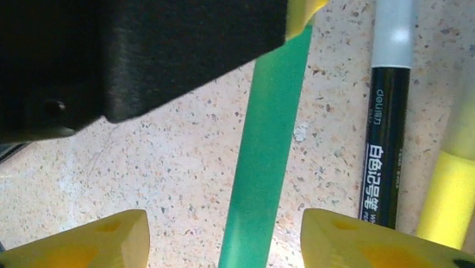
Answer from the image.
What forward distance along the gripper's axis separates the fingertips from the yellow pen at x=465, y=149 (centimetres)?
Roughly 3.2 cm.

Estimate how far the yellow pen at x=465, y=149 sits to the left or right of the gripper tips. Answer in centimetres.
Right 8.7 cm.

